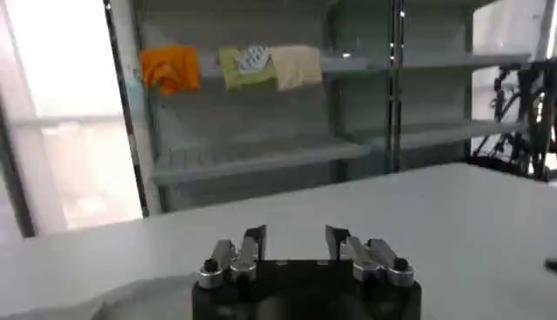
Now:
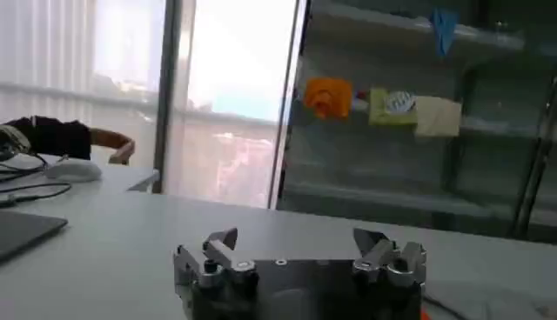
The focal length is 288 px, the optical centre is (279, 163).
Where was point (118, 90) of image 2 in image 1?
out of view
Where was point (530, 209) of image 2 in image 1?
[398, 135]
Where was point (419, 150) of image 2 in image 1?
[303, 103]
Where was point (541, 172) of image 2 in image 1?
[400, 99]
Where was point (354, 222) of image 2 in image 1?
[178, 215]
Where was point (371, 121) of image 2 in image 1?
[228, 86]
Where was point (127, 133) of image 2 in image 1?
out of view
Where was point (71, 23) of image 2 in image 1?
out of view
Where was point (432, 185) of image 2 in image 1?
[323, 134]
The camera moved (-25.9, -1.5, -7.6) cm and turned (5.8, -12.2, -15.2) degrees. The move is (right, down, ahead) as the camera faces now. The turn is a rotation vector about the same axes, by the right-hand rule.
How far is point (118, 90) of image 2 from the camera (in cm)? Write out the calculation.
Same point in image 1: out of view, so can't triangulate
Estimated depth ≈ 169.6 cm
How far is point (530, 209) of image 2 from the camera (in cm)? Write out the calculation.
Same point in image 1: (398, 135)
Lens distortion: small
Without the rotation = (398, 135) rotated by (-5.8, 12.2, 15.2) degrees = (477, 207)
Disparity in x = 477 - 530 = -53 px
Pixels from centre = 477 - 279 = 198 px
Depth = (focal length * move right - pixels from centre * move ahead) / disparity = (288 * (-25.9) - 198 * (-7.6)) / (-53) = (-7459.2 - (-1504.8)) / (-53) = -5954.4 / (-53) = 112.3 cm
